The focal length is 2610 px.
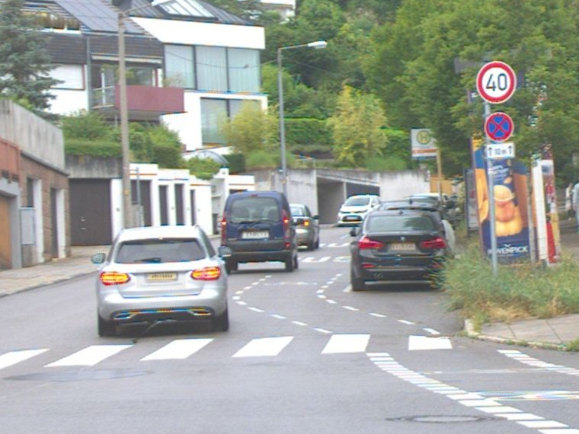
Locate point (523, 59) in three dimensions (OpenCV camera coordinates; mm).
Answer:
(3583, -2390, 39883)

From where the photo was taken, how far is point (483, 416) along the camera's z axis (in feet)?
60.8

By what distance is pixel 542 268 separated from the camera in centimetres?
4033

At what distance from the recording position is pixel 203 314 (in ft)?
113

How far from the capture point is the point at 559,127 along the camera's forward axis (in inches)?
1551

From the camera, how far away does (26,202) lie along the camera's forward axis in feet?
224

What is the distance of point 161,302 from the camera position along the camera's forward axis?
3408 centimetres

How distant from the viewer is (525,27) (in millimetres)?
40491

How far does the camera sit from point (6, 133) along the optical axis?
2531 inches

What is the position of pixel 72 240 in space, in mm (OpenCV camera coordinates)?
(-6134, 680, 74003)

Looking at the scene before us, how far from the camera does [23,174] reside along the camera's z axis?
66.5 meters
